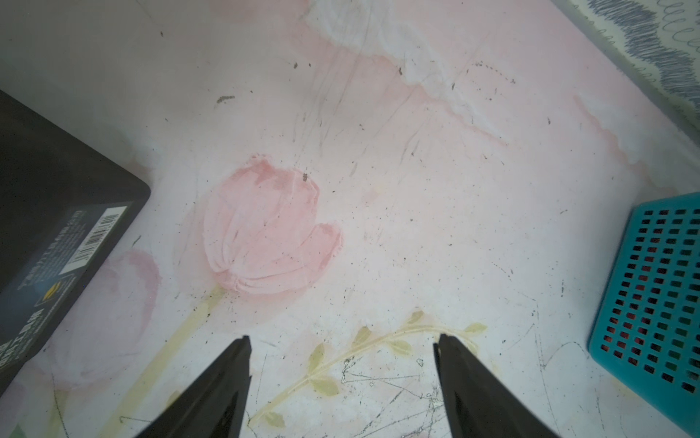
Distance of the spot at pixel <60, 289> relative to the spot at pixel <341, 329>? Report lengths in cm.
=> ~19.4 cm
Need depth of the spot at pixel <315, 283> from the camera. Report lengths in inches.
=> Roughly 8.7 in.
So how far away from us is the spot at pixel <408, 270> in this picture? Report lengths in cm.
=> Around 24.3 cm.
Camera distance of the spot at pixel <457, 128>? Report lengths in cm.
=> Estimated at 24.8 cm.
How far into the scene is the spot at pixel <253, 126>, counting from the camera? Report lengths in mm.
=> Close to 201 mm.
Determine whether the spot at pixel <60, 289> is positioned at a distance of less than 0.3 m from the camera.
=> yes
